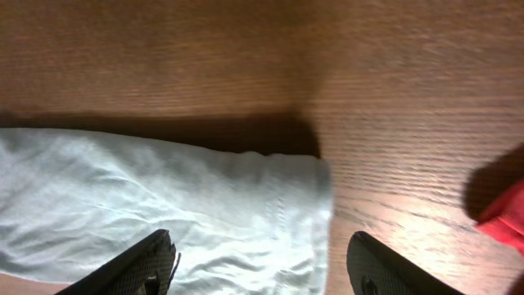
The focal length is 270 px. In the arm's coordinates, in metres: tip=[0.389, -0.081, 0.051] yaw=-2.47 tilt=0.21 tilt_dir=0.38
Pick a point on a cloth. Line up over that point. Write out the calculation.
Cloth: pixel (97, 187)
Spot straight below the gripper: (275, 192)
Error right in the picture ≈ -0.109 m
Error up in the picture ≈ -0.014 m
Picture right, in the arm's axes = (cos(yaw), sin(yaw)) = (cos(-2.47), sin(-2.47)) = (-0.783, -0.622)
Picture up, in the arm's axes = (-sin(yaw), cos(yaw)) = (0.622, -0.783)
Move = error right * picture right + error up * picture up = -0.109 * (-0.783, -0.622) + (-0.014) * (0.622, -0.783) = (0.077, 0.079) m
Target = tip + move = (0.389, -0.081) + (0.077, 0.079) = (0.466, -0.002) m
Length of the move = sqrt(0.077^2 + 0.079^2) = 0.110 m
Lined up before moving (within 0.02 m)? 0.110 >= 0.02, so no
